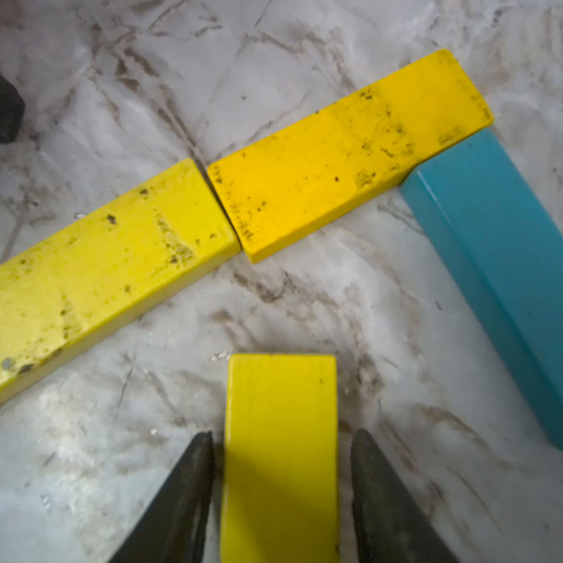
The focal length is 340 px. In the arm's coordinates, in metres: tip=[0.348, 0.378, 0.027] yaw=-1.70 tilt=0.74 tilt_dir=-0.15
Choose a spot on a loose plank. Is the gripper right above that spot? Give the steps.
Loose plank: pixel (279, 454)
Spot straight below the gripper: (285, 451)
Offset right in the picture ~ -0.001 m
Offset up in the picture ~ 0.001 m
Picture right, in the arm's axes = (cos(yaw), sin(yaw)) = (cos(-1.70), sin(-1.70)) = (-0.129, -0.992)
Picture up, in the arm's axes = (-sin(yaw), cos(yaw)) = (0.992, -0.129)
Move = offset right * picture right + offset up * picture up = -0.001 * (-0.129, -0.992) + 0.001 * (0.992, -0.129) = (0.001, 0.001) m
Goal = tip + move = (0.348, 0.378) + (0.001, 0.001) = (0.349, 0.379) m
Distance to move = sqrt(0.001**2 + 0.001**2) = 0.001 m
Lined up (within 0.02 m)? 0.001 < 0.02, so yes
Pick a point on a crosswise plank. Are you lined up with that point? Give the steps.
Crosswise plank: pixel (535, 291)
Spot straight below the gripper: (285, 451)
Offset right in the picture ~ 0.071 m
Offset up in the picture ~ 0.042 m
Picture right, in the arm's axes = (cos(yaw), sin(yaw)) = (cos(-1.70), sin(-1.70)) = (-0.129, -0.992)
Picture up, in the arm's axes = (-sin(yaw), cos(yaw)) = (0.992, -0.129)
Move = offset right * picture right + offset up * picture up = 0.071 * (-0.129, -0.992) + 0.042 * (0.992, -0.129) = (0.033, -0.076) m
Goal = tip + move = (0.348, 0.378) + (0.033, -0.076) = (0.381, 0.302) m
Distance to move = sqrt(0.033**2 + (-0.076)**2) = 0.083 m
Lined up (within 0.02 m)? 0.083 >= 0.02, so no
